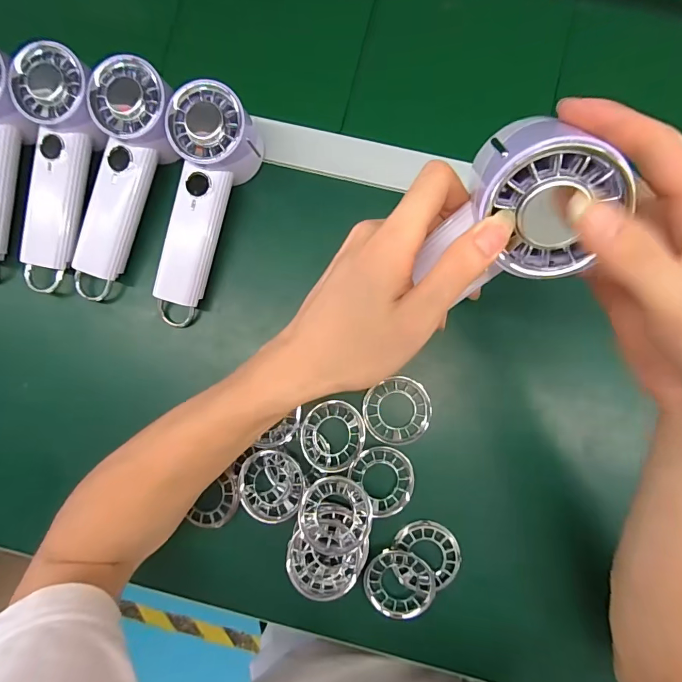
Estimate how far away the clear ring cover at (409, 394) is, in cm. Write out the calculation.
Edges: (362, 410), (431, 410)
Actual size ≈ 6.1 cm
Size in pixels = 431 − 362 = 69 px
Focal length ≈ 410 px
Depth = focal length × actual size ÷ size in pixels = 410 × 6.1 ÷ 69 = 36.2 cm
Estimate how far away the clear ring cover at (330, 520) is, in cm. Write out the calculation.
Edges: (334, 475), (334, 556)
Actual size ≈ 6.6 cm
Size in pixels = 556 − 475 = 81 px
Depth = focal length × actual size ÷ size in pixels = 410 × 6.6 ÷ 81 = 33.4 cm
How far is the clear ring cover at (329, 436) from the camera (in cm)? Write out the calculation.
Edges: (332, 399), (332, 473)
Actual size ≈ 6.3 cm
Size in pixels = 473 − 399 = 74 px
Depth = focal length × actual size ÷ size in pixels = 410 × 6.3 ÷ 74 = 34.9 cm
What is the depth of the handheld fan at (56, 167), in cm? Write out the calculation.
Edges: (40, 41), (54, 291)
Actual size ≈ 21.7 cm
Size in pixels = √((54 − 40)² + (291 − 41)²) = 250 px
Depth = focal length × actual size ÷ size in pixels = 410 × 21.7 ÷ 250 = 35.6 cm
